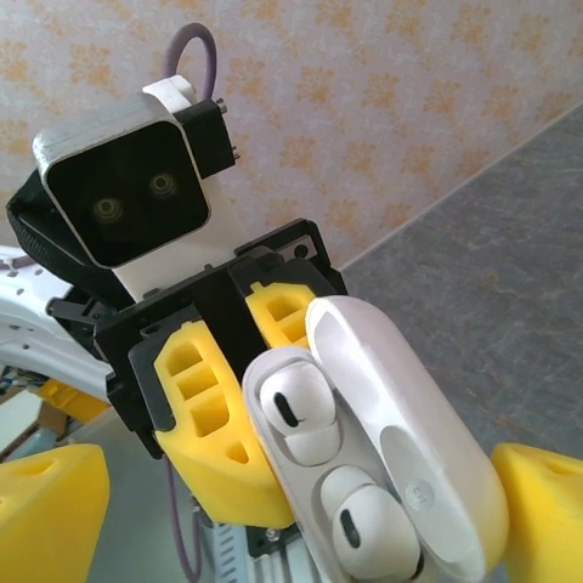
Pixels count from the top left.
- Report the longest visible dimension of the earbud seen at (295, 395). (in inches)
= 0.8
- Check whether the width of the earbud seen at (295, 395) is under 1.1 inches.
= yes
